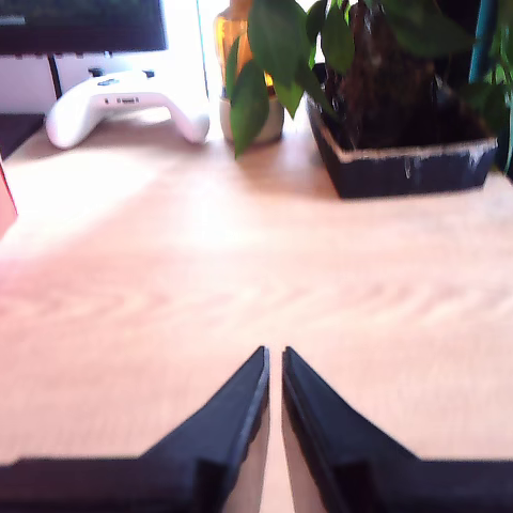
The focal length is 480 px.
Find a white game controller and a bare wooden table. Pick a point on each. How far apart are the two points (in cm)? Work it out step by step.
White game controller: pixel (123, 107), depth ≈ 48.6 cm
Bare wooden table: pixel (241, 278), depth ≈ 31.2 cm
Offset across the image ≈ 20.6 cm
Depth offset = 48.6 - 31.2 = 17.4 cm
Straight-line distance = √(offset across the image² + depth offset²) = √(20.6² + 17.4²) = 27.0 cm
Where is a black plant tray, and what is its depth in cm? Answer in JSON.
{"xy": [410, 160], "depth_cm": 35.5}
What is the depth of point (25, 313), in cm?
29.4
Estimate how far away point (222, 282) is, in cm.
30.9
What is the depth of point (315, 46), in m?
0.36
